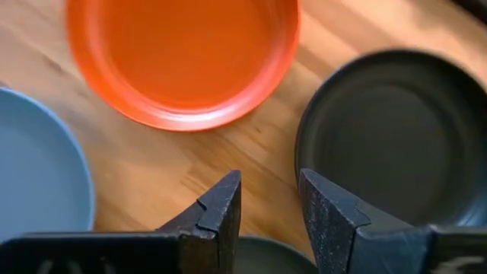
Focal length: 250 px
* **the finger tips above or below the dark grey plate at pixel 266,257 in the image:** above
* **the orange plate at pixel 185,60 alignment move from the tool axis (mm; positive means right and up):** [-70, 42]
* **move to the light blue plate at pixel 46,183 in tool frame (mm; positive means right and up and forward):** [-201, -66, 104]
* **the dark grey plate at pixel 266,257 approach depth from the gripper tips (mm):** 78
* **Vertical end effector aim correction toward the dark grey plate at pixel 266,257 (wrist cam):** down
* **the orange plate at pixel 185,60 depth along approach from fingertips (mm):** 147
